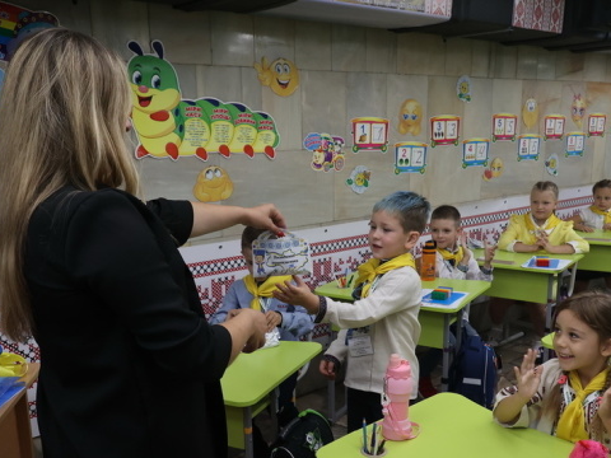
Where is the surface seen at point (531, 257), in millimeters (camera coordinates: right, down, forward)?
(1770, 224, 4308)

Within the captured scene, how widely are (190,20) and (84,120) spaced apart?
230cm

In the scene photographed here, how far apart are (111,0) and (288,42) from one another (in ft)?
3.77

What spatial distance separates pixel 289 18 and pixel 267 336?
2.06 meters

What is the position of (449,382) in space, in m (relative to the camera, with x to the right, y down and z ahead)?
(0.89, 0.94, 3.39)

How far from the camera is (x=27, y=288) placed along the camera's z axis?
1.07 metres

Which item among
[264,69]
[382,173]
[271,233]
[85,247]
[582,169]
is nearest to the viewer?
[85,247]

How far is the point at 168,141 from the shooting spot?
310 centimetres

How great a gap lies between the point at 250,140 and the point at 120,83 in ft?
7.82

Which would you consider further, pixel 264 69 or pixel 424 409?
pixel 264 69

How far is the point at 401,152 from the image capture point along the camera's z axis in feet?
14.3

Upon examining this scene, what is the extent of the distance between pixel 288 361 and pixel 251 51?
6.38ft

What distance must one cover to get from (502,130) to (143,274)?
15.8 feet

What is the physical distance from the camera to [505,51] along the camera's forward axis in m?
5.09

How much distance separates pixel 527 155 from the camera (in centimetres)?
557

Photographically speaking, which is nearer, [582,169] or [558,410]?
[558,410]

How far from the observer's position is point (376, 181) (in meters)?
4.24

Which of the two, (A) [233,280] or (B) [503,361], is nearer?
(A) [233,280]

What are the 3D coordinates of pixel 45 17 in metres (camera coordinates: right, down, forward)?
(-1.23, -1.00, 2.61)

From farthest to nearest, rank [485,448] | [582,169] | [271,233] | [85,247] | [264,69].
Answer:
[582,169]
[264,69]
[271,233]
[485,448]
[85,247]

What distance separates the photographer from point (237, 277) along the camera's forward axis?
3.50 m

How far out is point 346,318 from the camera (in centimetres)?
226

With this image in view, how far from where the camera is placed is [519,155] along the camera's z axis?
18.0ft
